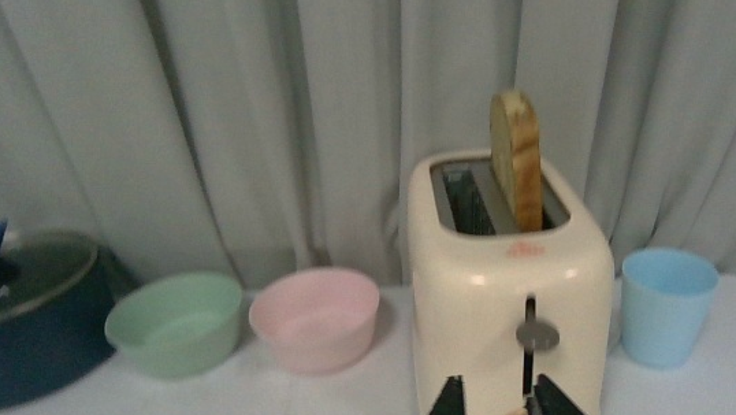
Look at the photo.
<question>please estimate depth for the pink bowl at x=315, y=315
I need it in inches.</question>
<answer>21.5</answer>
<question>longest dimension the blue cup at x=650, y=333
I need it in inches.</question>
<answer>4.1</answer>
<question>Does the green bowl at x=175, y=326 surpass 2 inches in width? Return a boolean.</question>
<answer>true</answer>
